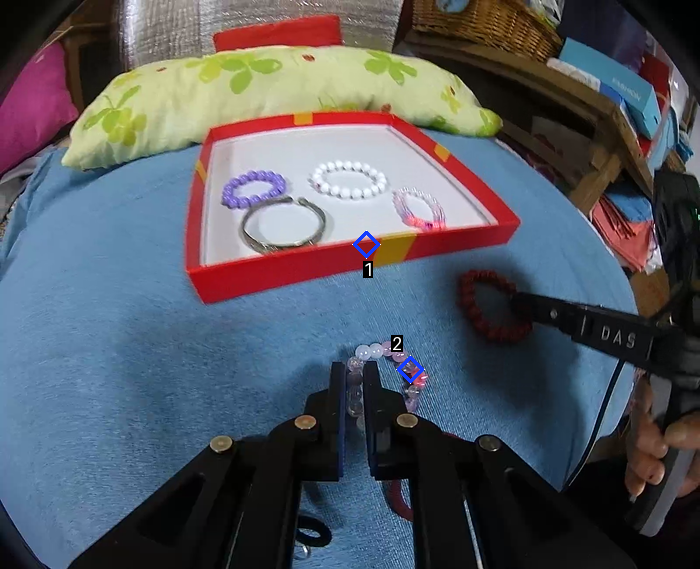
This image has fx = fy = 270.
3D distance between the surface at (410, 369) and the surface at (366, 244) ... 76 millimeters
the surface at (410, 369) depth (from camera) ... 141 millimeters
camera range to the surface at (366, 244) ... 156 millimeters
